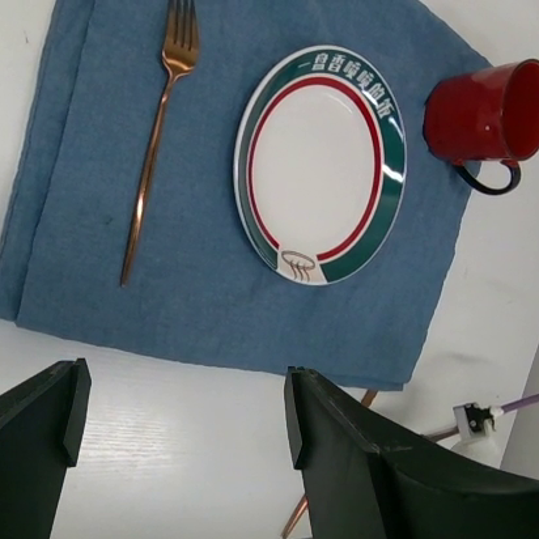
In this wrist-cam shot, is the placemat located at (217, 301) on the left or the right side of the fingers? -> right
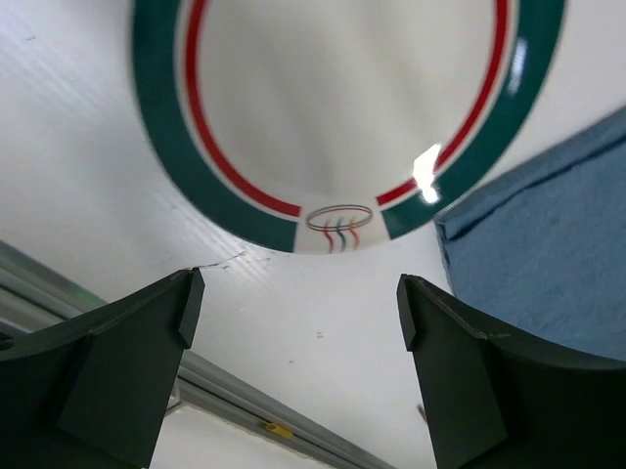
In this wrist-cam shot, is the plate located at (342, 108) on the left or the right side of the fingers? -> right
